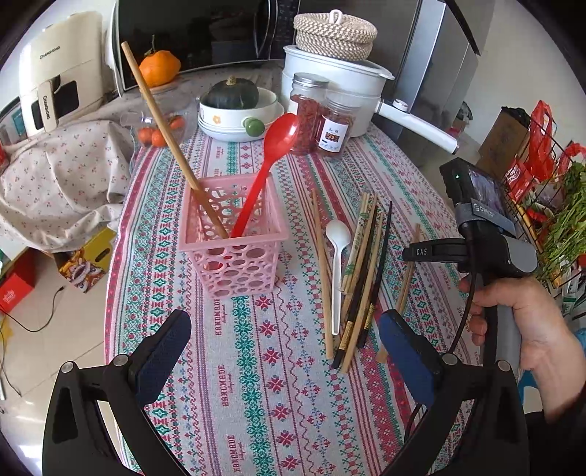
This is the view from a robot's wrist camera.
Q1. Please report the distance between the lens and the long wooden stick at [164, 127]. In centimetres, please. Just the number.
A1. 12.7

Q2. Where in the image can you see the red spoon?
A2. [278, 143]

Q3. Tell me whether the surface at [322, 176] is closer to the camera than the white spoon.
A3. No

